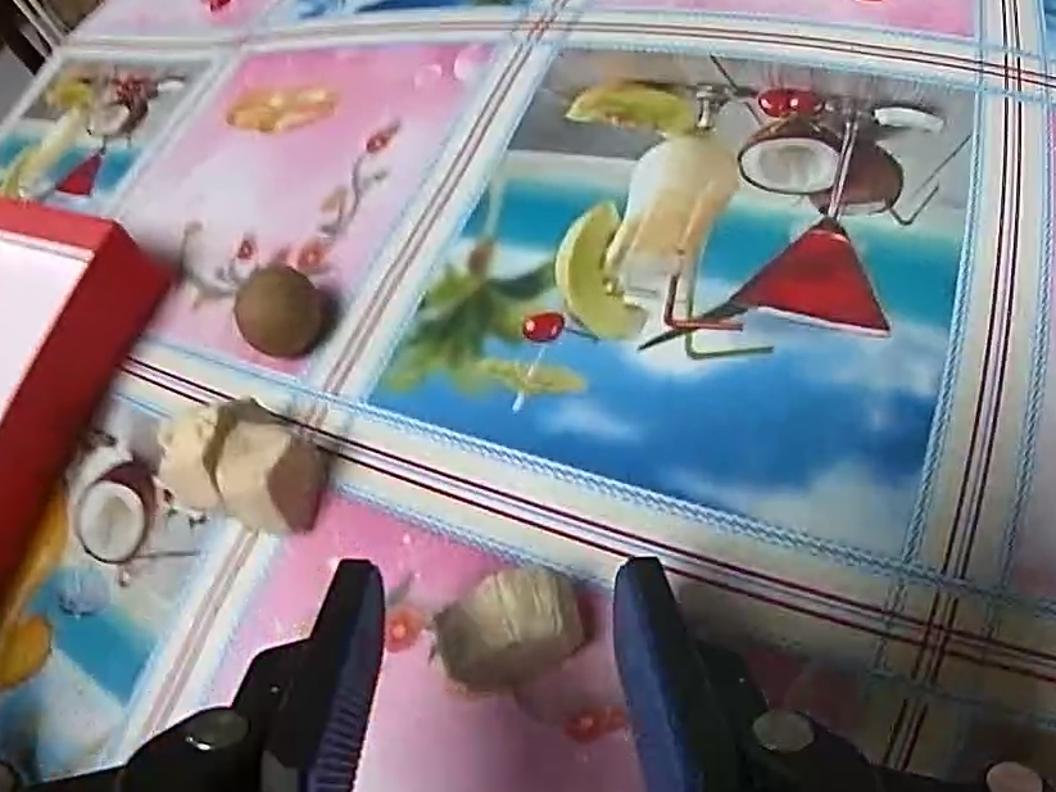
Query: Suppose a hand passes sideways just in front of the lens, blocking the beige chunk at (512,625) earlier than the brown round fruit at (277,312). From which side, right or left, did it enter?
Result: Right
Query: Counting pixel columns from the left edge, does the beige chunk sit in a higher-numbered column than the brown round fruit at (277,312)?
Result: Yes
